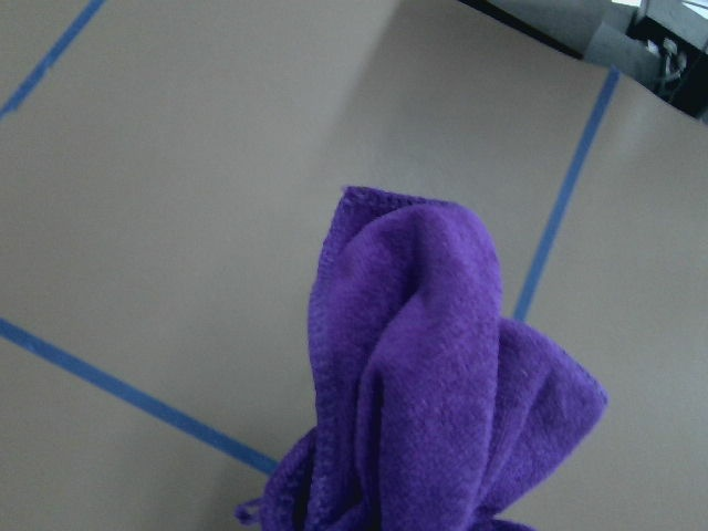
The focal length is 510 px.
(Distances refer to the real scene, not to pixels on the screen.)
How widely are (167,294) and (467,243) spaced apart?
27.3 centimetres

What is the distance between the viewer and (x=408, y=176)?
398 millimetres

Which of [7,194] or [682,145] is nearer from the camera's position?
[7,194]

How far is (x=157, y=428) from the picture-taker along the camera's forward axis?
33.0cm

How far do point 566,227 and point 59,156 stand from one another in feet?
1.263

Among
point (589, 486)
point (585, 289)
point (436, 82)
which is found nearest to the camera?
point (589, 486)

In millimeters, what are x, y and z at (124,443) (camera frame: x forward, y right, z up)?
(325, -147, -114)

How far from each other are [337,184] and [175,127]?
0.130 m

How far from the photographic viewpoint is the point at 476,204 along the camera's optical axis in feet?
1.307

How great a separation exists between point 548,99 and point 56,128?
388 millimetres

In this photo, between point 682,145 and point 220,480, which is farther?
point 682,145

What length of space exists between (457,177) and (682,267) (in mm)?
192

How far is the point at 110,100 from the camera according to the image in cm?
38.5

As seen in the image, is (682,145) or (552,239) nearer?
(552,239)

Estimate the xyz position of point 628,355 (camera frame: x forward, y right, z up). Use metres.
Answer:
(0.380, 0.203, -0.068)

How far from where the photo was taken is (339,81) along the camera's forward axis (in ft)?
1.354

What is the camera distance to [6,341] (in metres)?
0.333

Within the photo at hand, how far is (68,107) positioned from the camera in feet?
1.247

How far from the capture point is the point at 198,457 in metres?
0.328

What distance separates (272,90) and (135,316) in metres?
0.200

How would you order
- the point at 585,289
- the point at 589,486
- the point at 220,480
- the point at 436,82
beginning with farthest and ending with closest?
the point at 436,82 > the point at 585,289 > the point at 589,486 > the point at 220,480

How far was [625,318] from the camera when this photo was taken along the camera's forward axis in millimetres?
388

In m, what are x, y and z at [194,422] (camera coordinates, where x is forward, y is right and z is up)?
(0.333, -0.105, -0.103)
